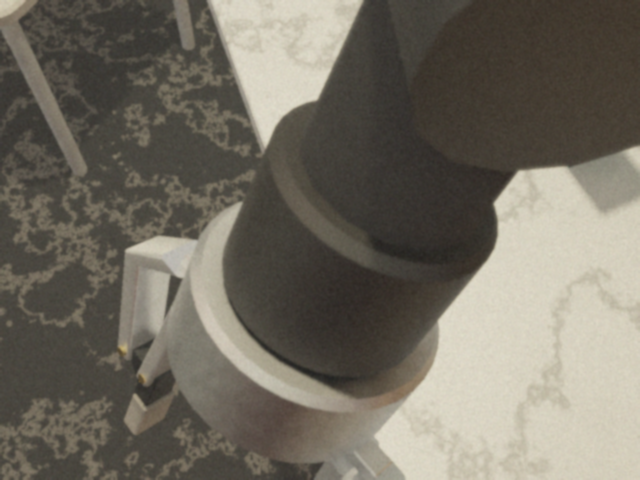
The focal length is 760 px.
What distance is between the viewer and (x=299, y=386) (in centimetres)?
20.2

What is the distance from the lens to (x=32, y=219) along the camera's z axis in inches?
58.05

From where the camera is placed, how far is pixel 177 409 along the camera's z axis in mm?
1317

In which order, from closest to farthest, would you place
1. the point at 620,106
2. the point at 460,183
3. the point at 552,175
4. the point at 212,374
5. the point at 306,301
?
the point at 620,106 < the point at 460,183 < the point at 306,301 < the point at 212,374 < the point at 552,175

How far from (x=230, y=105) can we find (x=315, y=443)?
1444 mm

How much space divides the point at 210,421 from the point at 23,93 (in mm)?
1552

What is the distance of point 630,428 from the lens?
0.595 metres

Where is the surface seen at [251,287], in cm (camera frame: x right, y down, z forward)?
(-1.8, 1.2, 19.8)

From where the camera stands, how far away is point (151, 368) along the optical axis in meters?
0.301

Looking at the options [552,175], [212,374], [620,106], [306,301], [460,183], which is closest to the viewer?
[620,106]

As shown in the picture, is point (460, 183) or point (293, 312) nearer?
point (460, 183)

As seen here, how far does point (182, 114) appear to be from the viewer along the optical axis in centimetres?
159.4

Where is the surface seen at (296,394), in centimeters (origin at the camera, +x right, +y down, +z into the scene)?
(-0.6, 4.1, 20.1)

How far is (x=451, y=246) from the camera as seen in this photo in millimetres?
184

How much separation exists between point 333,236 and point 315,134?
0.025 meters

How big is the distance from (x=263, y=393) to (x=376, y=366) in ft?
0.103

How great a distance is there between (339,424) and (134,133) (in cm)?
144.0

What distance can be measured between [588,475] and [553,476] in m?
0.027

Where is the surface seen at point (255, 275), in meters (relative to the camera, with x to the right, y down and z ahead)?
(-0.017, 0.009, 0.195)

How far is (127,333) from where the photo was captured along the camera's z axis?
307mm

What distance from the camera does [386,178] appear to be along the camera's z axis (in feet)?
0.541

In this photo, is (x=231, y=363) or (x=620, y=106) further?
(x=231, y=363)
